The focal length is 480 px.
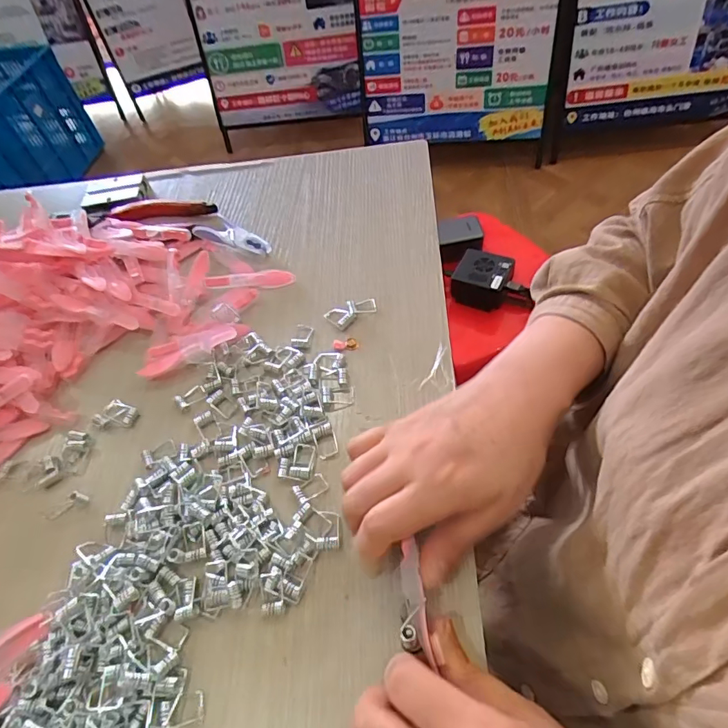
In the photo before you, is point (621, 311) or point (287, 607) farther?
point (621, 311)

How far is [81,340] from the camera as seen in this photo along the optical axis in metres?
0.400

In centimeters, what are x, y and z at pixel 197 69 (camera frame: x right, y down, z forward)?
(-72.3, -127.6, 209.6)

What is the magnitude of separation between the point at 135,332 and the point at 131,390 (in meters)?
0.054

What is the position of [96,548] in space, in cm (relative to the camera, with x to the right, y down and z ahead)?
(-17.0, 11.8, 30.8)

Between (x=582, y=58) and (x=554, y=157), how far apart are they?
0.957 feet

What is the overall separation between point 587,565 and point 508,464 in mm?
64

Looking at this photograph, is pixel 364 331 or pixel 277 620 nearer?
pixel 277 620

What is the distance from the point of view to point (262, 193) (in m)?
0.501

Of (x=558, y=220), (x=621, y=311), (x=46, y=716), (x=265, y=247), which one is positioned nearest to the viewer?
(x=46, y=716)

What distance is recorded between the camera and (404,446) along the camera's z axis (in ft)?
0.863

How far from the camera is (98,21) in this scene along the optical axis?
1.995 metres

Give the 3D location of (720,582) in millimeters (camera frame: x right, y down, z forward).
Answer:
(126, 77, 171)

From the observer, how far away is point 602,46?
59.87 inches

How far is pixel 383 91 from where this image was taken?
156.2cm

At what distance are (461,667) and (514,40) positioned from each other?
1.760 m

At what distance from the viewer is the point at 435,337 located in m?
0.370

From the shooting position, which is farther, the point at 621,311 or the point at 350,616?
the point at 621,311

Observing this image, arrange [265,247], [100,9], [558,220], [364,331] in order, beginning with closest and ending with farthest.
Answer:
1. [364,331]
2. [265,247]
3. [558,220]
4. [100,9]

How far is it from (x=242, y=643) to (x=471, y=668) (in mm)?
125

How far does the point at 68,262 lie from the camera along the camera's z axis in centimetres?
43.0

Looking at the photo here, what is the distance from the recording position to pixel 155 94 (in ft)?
7.361

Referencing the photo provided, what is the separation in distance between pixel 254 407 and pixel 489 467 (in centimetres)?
17.6
